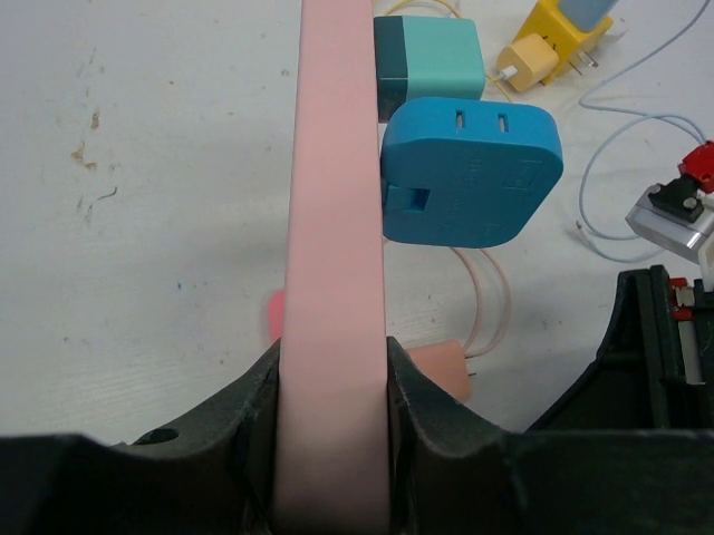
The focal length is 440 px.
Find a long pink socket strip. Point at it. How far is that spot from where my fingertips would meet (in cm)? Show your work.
Where the fingertips would meet: at (340, 343), depth: about 14.8 cm
Long pink socket strip: at (330, 487), depth: about 9.6 cm
Ahead = object depth - fingertip depth = 9.6 - 14.8 = -5.2 cm
Right of the fingertips: about 0.1 cm
Down from the fingertips: about 2.4 cm
Distance = sqrt(ahead^2 + right^2 + down^2) = sqrt((-5.2)^2 + 0.1^2 + 2.4^2) = 5.7 cm
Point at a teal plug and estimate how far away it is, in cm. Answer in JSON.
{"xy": [427, 55], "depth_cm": 17.2}
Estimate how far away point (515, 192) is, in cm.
14.1
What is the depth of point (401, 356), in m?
0.122
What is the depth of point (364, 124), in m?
0.136
